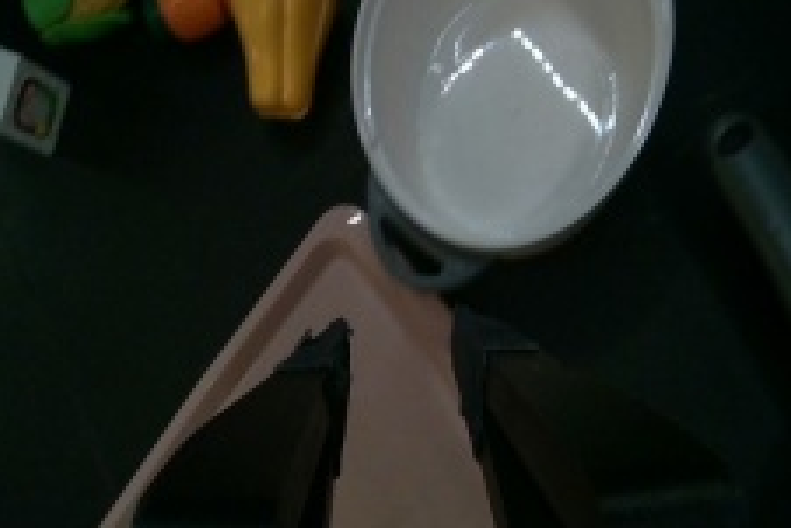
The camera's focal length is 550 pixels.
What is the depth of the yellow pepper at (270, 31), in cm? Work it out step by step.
True size ≈ 4.8 cm
Endpoints: (239, 31), (327, 31)
Apparent size = 327 - 239 = 88 px
Depth = focal length × true size / apparent size = 550 × 4.8 / 88 = 30.0 cm
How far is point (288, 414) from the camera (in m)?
0.095
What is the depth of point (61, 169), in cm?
39.0
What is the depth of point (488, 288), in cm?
25.5
